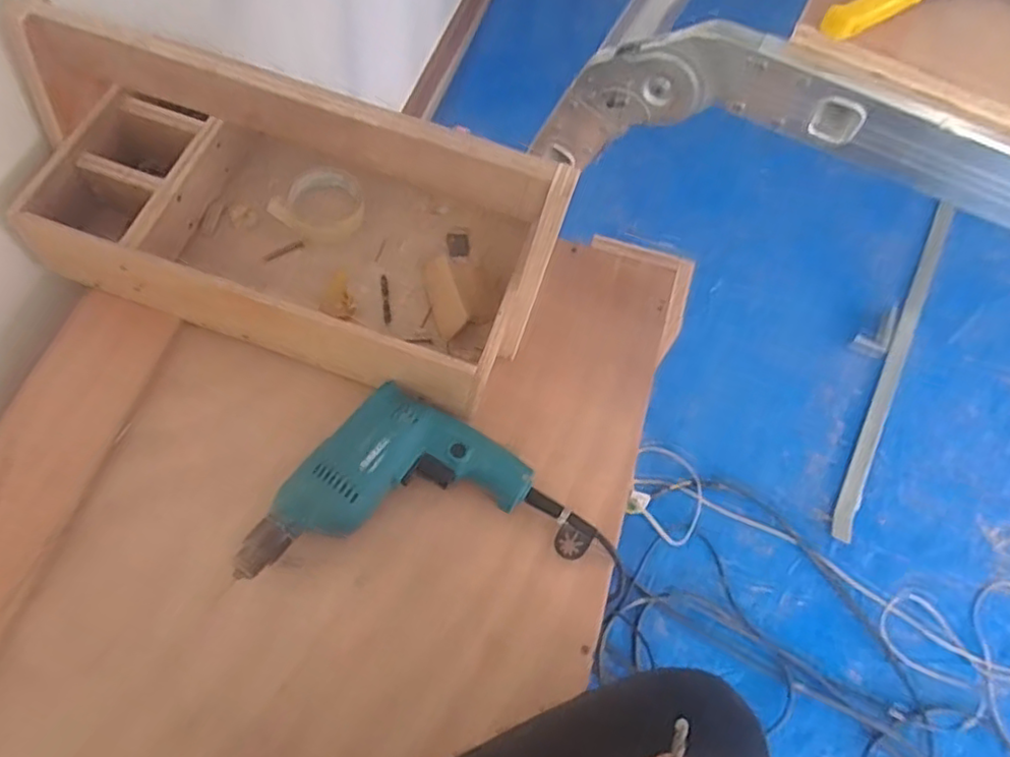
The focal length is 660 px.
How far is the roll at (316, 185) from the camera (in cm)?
70.4
